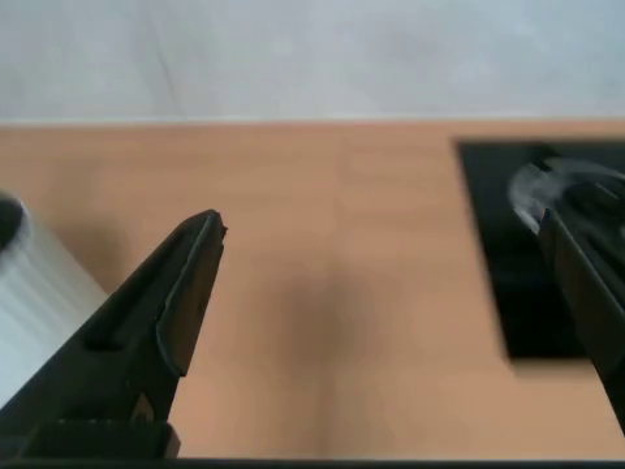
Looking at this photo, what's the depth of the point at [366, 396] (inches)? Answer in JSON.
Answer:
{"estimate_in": 17.3}
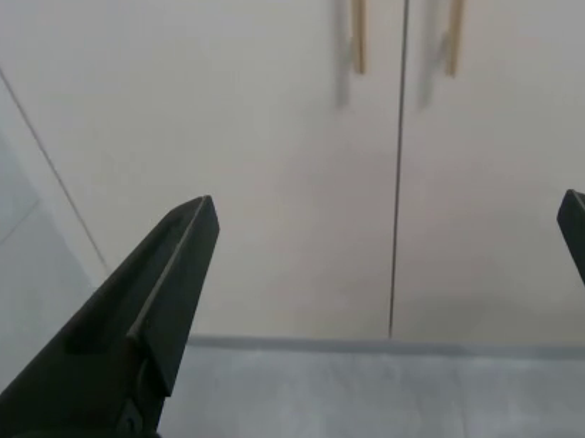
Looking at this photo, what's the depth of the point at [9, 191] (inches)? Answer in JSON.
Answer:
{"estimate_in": 21.9}
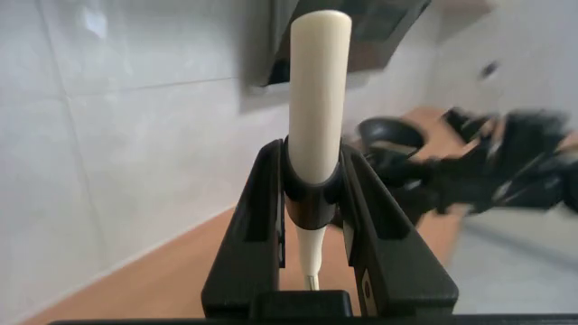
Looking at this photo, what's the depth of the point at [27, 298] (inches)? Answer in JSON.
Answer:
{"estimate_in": 20.9}
